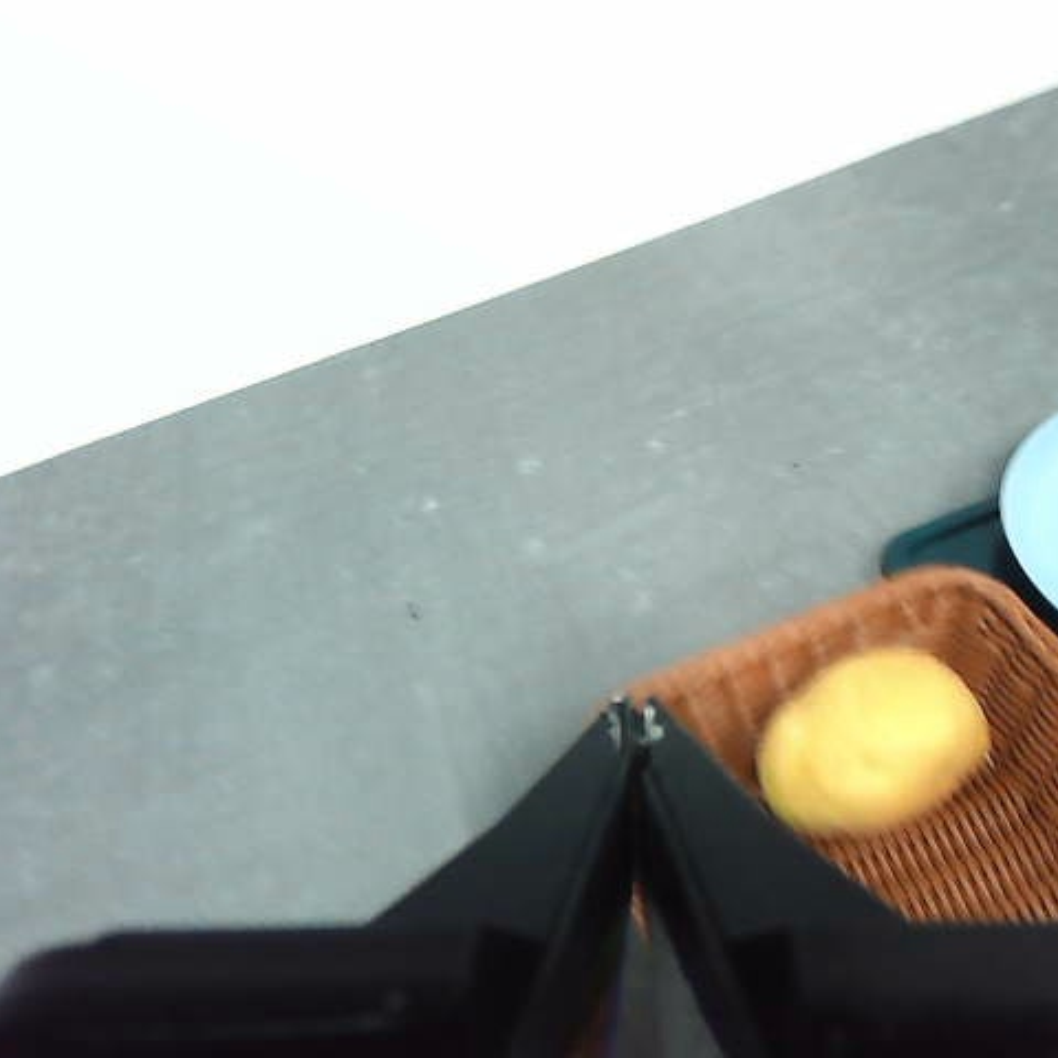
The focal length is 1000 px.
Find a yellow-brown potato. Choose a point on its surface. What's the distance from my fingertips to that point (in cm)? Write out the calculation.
Where the fingertips would meet: pixel (633, 732), depth ≈ 13.3 cm
Yellow-brown potato: pixel (884, 737), depth ≈ 37.9 cm
Ahead = object depth - fingertip depth = 37.9 - 13.3 = 24.6 cm
Right of the fingertips ≈ 9.5 cm
Down from the fingertips ≈ 5.1 cm
Total distance = √(ahead² + right² + down²) = √(24.6² + 9.5² + 5.1²) = 26.9 cm
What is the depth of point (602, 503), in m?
0.597
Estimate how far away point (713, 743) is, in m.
0.441
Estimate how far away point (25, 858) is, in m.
0.495
